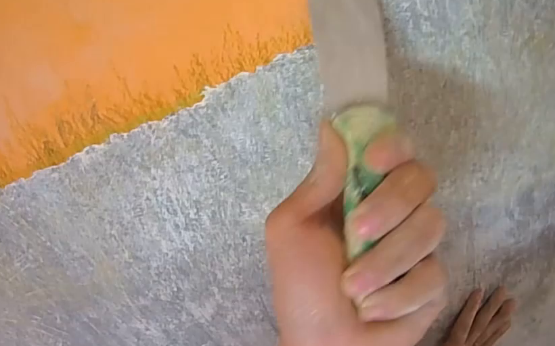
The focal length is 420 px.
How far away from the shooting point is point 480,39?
25.4 centimetres

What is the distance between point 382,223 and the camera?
17.9 cm

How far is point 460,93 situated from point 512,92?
0.159 ft

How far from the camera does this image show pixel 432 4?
23.9cm

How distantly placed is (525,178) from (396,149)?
0.683 ft

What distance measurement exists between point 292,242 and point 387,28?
5.90 inches

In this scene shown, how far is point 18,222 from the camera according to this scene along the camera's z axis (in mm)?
277

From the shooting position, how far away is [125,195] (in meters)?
0.279

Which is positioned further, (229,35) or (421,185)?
(229,35)

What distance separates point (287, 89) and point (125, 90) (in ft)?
0.329

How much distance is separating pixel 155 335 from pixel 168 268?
0.092m

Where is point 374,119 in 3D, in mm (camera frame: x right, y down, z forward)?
(49, -28, 205)

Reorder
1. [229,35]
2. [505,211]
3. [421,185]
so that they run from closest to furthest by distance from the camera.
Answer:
[421,185] → [229,35] → [505,211]

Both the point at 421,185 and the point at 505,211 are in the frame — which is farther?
the point at 505,211

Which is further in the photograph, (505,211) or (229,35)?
(505,211)

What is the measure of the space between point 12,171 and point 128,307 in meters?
0.158

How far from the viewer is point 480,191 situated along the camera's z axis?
32.2 cm

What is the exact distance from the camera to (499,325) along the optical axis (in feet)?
1.396

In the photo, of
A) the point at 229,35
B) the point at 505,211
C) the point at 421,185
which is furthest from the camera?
the point at 505,211

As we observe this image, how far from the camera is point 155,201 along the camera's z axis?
0.935 feet

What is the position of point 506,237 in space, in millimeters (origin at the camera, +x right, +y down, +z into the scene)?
(221, 58, 355)

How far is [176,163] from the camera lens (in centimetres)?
27.2

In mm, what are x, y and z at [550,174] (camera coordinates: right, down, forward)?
(250, -3, 323)
